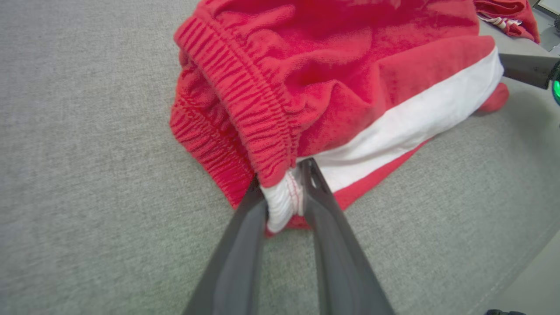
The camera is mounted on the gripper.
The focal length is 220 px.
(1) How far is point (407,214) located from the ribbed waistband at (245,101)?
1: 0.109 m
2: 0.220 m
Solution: 1
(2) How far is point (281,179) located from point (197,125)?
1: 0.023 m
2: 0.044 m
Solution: 2
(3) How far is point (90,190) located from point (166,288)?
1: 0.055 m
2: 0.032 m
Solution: 1
